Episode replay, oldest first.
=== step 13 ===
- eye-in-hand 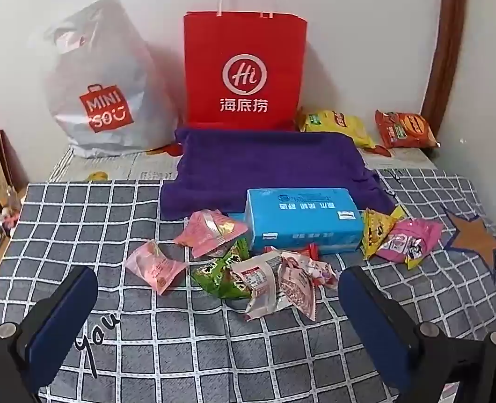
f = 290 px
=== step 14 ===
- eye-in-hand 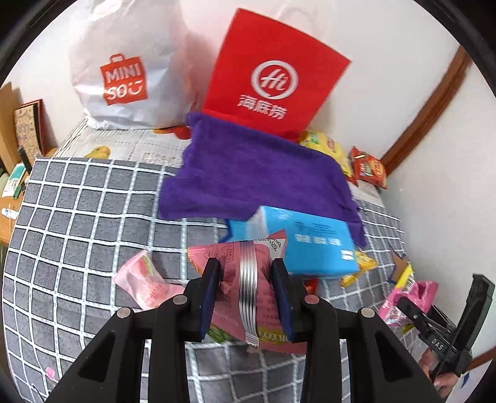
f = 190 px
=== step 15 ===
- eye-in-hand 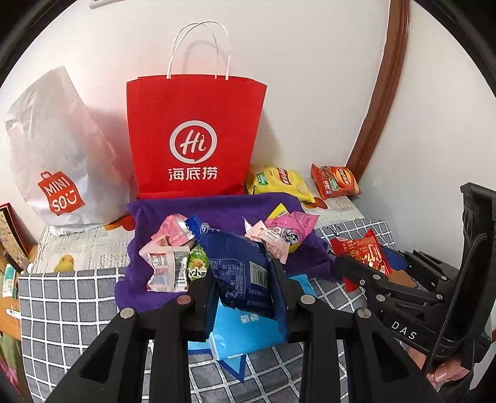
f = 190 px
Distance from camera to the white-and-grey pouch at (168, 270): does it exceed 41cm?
No
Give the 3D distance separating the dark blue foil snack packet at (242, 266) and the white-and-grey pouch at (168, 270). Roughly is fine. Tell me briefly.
Somewhere around 19cm.
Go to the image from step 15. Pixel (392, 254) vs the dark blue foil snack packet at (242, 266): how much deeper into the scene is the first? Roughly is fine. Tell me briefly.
Just about 6cm.
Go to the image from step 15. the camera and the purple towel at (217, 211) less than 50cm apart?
Yes
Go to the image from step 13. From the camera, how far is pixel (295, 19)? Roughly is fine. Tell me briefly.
Maybe 45cm.
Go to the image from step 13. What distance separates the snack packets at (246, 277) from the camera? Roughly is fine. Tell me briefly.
It's 31cm away.
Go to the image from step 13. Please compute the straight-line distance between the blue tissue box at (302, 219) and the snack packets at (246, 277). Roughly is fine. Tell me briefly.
11cm or so.
